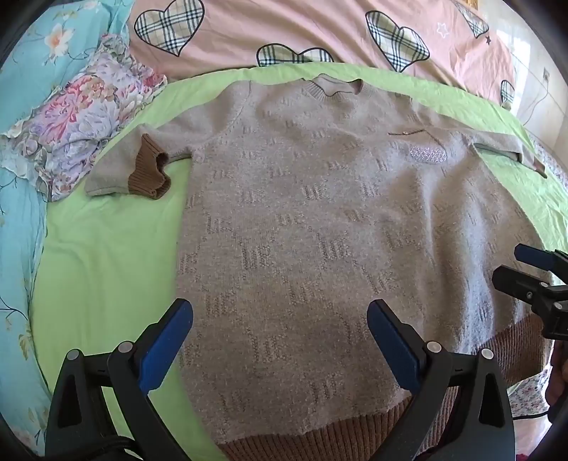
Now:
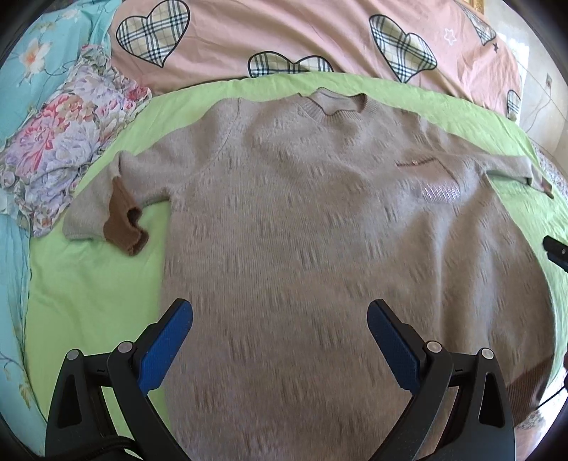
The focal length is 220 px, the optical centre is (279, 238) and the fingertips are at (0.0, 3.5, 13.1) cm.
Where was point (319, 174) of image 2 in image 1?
[320, 136]
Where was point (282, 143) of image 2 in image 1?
[288, 115]
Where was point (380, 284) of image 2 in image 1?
[375, 213]
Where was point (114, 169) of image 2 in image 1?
[143, 129]
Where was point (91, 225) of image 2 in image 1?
[116, 178]
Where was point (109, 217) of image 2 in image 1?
[134, 169]
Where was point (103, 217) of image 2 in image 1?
[129, 170]
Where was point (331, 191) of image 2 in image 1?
[330, 148]
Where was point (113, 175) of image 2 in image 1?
[142, 133]
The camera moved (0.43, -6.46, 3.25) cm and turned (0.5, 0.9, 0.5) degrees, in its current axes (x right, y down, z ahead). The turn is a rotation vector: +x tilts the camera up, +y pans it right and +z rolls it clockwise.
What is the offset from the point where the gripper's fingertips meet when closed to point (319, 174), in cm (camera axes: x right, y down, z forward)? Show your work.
Same point in image 1: (320, 136)
Lens distortion: too large to triangulate
Estimated depth: about 24.7 cm
Right of the camera: about 4.6 cm
Down from the camera: about -7.5 cm
From the fingertips = (right, down, depth) - fingertips = (4.6, -7.5, 24.7) - (0.0, 3.5, 13.1) = (4.6, -11.0, 11.6) cm
If I closed now, would that point be between the fingertips? no
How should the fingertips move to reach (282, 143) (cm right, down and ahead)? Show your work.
Same point in image 1: (288, 115)
Lens distortion: too large to triangulate
Estimated depth: about 28.0 cm
Right of the camera: about 0.4 cm
Down from the camera: about -12.9 cm
From the fingertips = (right, down, depth) - fingertips = (0.4, -12.9, 28.0) - (0.0, 3.5, 13.1) = (0.4, -16.4, 14.9) cm
If I closed now, would that point be between the fingertips? no
